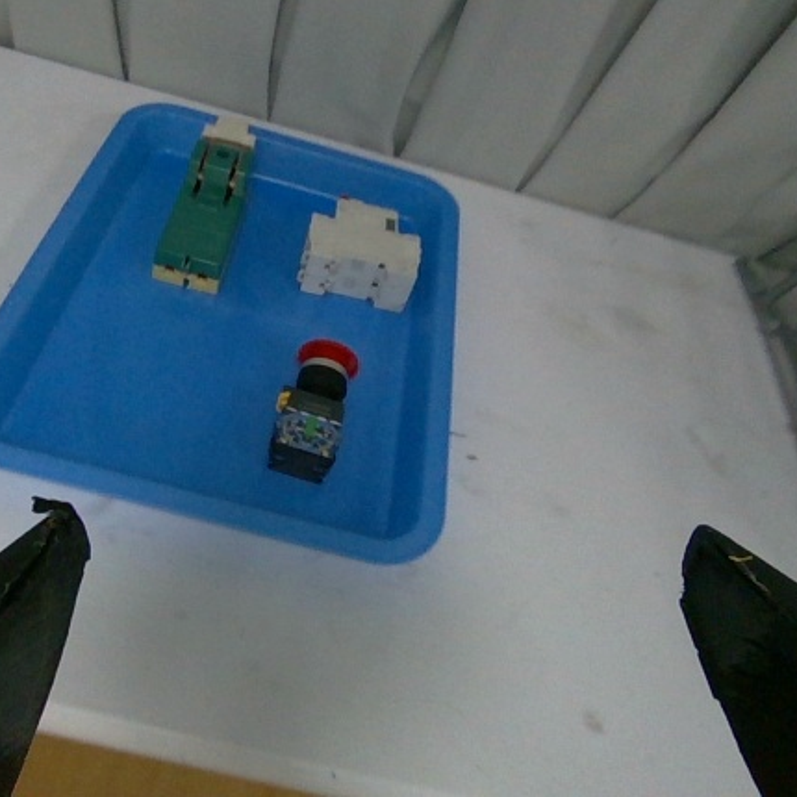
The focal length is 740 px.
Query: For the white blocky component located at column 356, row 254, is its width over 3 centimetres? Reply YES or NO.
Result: YES
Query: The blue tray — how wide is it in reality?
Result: 25.5 centimetres
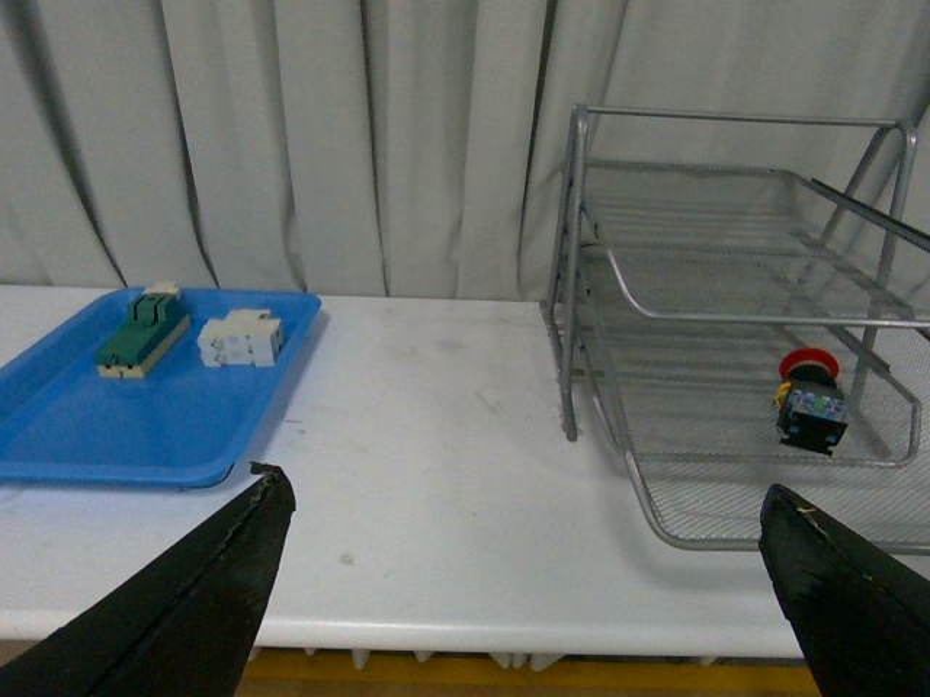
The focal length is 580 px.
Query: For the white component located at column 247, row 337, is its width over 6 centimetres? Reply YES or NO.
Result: YES
